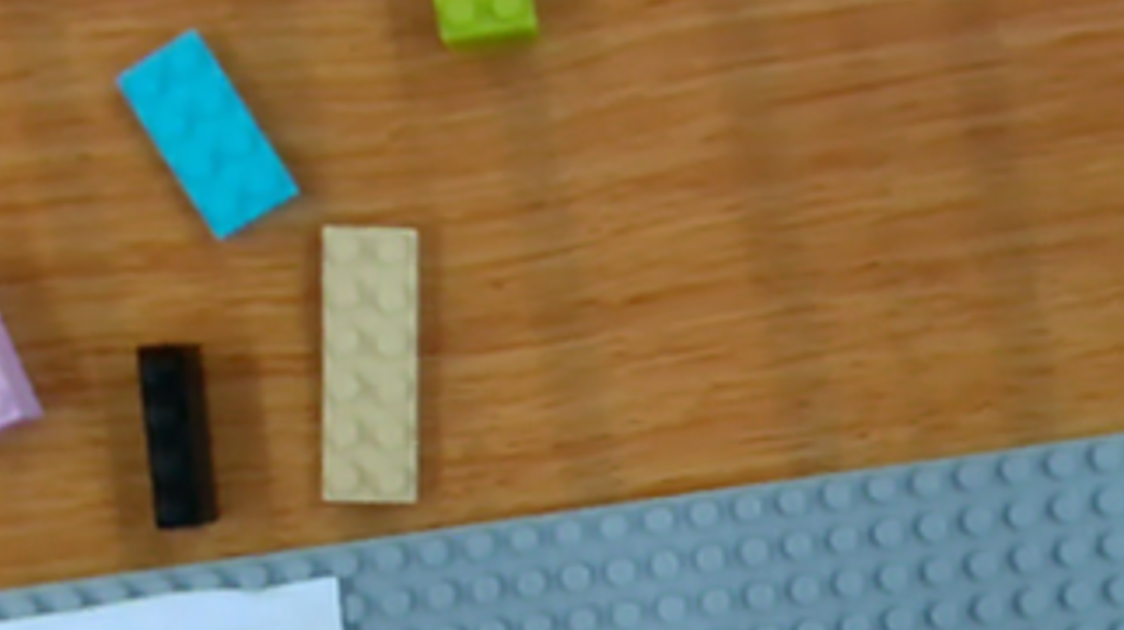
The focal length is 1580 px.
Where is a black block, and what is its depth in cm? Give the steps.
Pixel: (169, 365)
Edge pixels: (168, 348), (187, 526)
Apparent size = √((187 - 168)² + (526 - 348)²) = 179 px
Actual size ≈ 3.1 cm
Depth = focal length · actual size / apparent size = 1580 · 3.1 / 179 = 27.4 cm
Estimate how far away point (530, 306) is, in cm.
28.0
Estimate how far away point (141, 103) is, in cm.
27.3
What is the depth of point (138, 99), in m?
0.273
